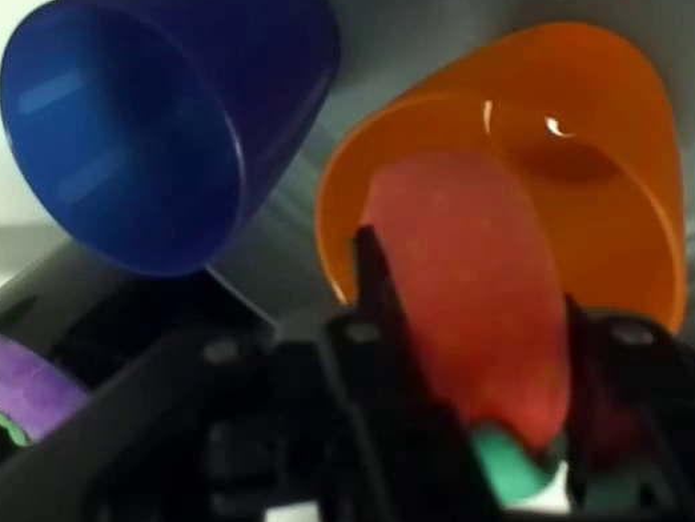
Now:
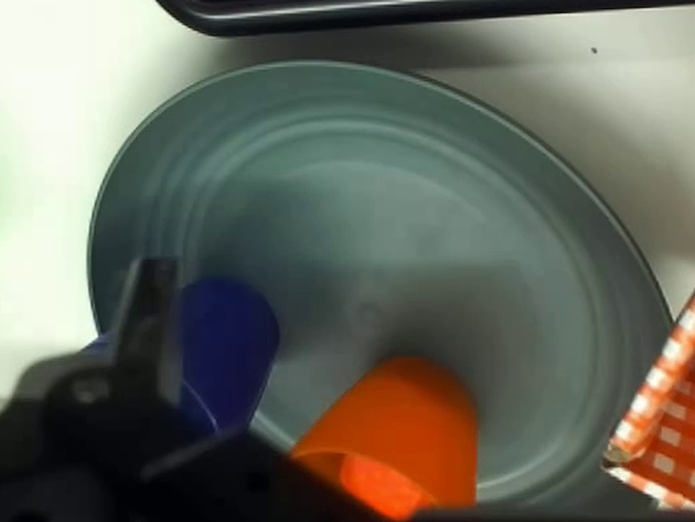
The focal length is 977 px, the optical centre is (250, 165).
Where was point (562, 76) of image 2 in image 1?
out of view
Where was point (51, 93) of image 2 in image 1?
out of view
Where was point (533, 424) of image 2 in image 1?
out of view
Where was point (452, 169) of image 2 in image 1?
out of view
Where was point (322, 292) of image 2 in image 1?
out of view
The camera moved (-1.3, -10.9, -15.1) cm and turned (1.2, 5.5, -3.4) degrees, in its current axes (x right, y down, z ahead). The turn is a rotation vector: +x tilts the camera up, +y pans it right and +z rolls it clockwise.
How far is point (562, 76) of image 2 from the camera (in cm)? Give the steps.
Match in image 1: out of view, so can't triangulate
Depth by eye ≈ 34.6 cm
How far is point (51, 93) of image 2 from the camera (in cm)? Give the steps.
Match in image 1: out of view, so can't triangulate
Depth by eye ≈ 46.4 cm
